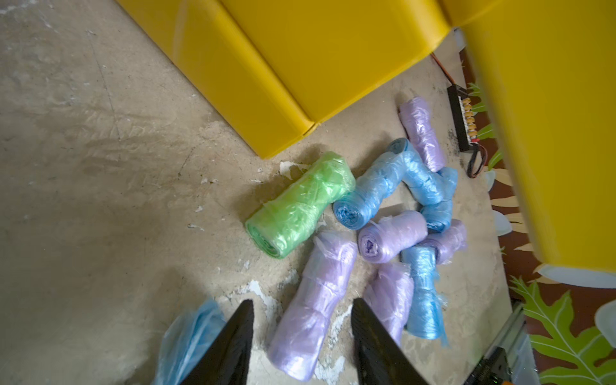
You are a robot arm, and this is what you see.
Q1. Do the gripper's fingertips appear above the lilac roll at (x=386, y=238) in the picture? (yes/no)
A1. No.

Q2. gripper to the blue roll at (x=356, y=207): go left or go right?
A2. Right.

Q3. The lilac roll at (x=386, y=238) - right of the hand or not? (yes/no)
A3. Yes.

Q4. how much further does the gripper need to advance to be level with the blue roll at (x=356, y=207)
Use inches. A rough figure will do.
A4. Approximately 4 inches.

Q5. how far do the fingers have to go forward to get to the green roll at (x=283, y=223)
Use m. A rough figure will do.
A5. Approximately 0.07 meters.

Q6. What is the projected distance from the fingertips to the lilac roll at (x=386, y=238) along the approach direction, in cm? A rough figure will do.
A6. Approximately 12 centimeters.

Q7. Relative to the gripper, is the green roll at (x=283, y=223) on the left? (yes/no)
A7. Yes.

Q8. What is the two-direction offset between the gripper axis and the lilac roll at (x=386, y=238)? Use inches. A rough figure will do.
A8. 3 inches right, 2 inches down.

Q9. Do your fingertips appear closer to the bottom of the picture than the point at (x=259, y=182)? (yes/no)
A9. Yes.

